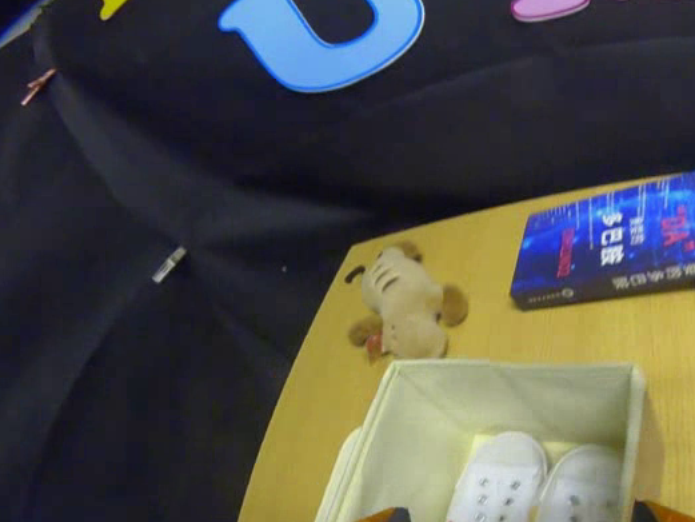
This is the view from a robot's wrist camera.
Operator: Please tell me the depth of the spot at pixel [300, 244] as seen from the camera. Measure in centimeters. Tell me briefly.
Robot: The spot at pixel [300, 244] sits 108.1cm from the camera.
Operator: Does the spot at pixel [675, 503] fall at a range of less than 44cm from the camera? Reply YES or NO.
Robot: YES.
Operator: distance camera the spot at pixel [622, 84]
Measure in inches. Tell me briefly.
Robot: The spot at pixel [622, 84] is at a depth of 21.1in.
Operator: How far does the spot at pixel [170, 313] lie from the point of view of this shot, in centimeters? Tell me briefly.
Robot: The spot at pixel [170, 313] appears at a camera distance of 106.1cm.
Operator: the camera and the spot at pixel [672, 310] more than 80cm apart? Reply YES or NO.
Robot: NO.
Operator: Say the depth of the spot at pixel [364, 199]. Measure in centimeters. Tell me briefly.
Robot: Relative to the camera, the spot at pixel [364, 199] sits at a depth of 90.8cm.
